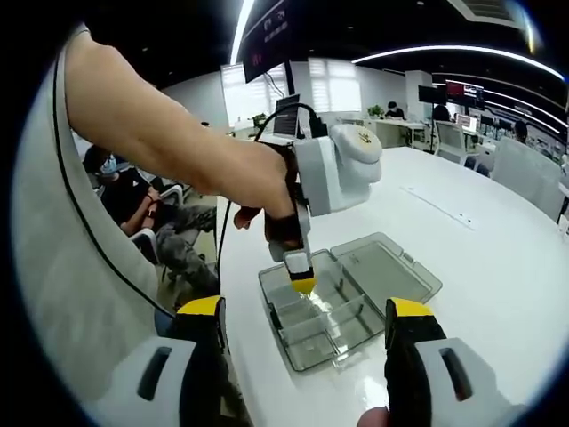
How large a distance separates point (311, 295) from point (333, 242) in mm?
135

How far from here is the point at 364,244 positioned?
1.062 feet

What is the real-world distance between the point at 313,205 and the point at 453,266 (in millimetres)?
322

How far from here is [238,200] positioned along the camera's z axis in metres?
0.148

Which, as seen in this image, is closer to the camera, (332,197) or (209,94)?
(332,197)

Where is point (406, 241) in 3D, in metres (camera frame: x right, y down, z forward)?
(0.225, 0.053, 0.345)

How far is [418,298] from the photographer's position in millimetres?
213

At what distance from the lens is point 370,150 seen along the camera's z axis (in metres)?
0.132

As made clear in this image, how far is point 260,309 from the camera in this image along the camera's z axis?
262 mm

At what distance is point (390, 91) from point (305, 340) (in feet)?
21.128

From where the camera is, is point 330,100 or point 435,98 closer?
point 435,98

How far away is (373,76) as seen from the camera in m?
4.058

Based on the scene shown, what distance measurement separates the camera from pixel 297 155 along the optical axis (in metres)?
0.141

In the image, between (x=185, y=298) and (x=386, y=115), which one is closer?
(x=185, y=298)

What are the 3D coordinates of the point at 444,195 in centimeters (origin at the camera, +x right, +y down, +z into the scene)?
(48.5, -7.0, 48.5)

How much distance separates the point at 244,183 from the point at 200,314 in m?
0.098

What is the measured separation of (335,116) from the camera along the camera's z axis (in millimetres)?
4352

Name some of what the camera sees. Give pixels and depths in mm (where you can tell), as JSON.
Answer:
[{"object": "seated person", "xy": [133, 200]}, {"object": "box", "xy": [333, 325], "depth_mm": 224}]
